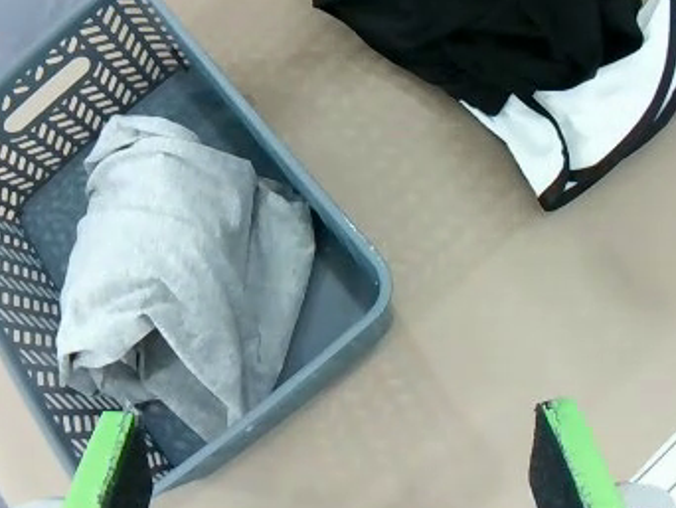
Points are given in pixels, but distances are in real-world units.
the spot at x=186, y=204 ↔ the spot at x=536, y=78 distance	0.249 metres.
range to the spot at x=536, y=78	0.466 metres.
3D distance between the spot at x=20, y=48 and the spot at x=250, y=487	1.620 metres.
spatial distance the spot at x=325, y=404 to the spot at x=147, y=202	0.189 metres.
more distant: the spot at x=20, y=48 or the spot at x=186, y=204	The spot at x=20, y=48.
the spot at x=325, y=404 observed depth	0.504 metres.
